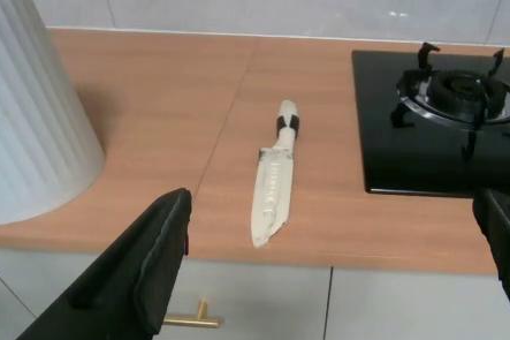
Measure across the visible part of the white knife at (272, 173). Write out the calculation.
Physical size ≈ 3.9 cm
Edges: (256, 172), (293, 176)
Size in the image = √((293 - 256)² + (176 - 172)²) = 37 px
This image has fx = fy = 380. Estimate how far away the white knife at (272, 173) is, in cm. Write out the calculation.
Distance = focal length × physical size / size in the image = 380 × 3.9 / 37 = 40.1 cm
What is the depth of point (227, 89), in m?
0.532
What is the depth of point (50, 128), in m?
0.369
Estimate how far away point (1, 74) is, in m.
0.316
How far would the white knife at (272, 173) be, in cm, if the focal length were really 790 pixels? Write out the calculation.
Distance = focal length × physical size / size in the image = 790 × 3.9 / 37 = 83.3 cm
